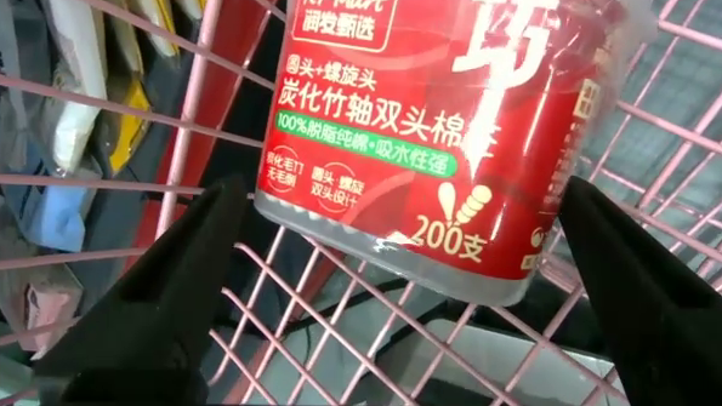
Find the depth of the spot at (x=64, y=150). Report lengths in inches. 15.7 in.
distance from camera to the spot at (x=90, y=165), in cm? 43.2 cm.
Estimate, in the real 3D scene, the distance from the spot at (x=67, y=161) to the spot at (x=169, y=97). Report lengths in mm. 140 mm.
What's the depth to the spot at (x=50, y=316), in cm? 52.1 cm.
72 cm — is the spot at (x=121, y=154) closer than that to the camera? Yes.
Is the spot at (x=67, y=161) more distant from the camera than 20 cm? Yes.
